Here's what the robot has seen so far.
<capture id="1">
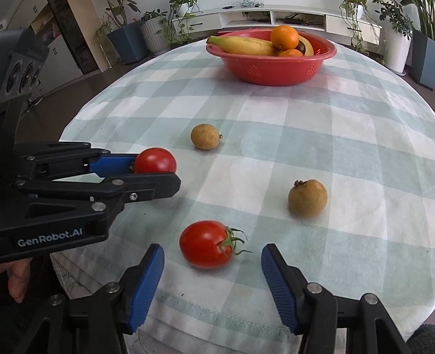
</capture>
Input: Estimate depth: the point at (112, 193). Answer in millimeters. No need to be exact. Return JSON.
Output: {"answer_mm": 101}
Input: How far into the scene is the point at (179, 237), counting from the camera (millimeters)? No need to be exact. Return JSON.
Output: {"answer_mm": 146}
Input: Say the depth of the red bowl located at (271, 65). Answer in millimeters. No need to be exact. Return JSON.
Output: {"answer_mm": 215}
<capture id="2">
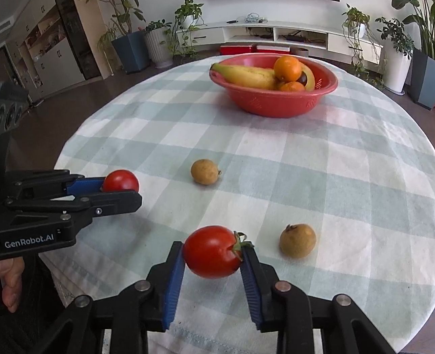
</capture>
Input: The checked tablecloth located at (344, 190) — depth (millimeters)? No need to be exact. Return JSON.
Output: {"answer_mm": 182}
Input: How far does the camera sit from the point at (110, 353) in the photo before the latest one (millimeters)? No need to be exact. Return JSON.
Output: {"answer_mm": 36}
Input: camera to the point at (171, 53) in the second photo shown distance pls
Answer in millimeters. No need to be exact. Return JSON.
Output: {"answer_mm": 1980}
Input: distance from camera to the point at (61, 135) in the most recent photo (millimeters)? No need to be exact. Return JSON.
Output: {"answer_mm": 1623}
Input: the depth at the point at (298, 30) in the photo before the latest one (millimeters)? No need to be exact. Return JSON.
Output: {"answer_mm": 1545}
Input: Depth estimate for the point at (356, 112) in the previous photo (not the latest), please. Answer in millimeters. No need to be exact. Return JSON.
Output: {"answer_mm": 204}
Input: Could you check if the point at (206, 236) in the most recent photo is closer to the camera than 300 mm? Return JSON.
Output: {"answer": true}
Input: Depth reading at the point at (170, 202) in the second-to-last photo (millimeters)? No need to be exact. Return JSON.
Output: {"answer_mm": 168}
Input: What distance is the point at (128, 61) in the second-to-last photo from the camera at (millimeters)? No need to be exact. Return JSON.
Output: {"answer_mm": 2177}
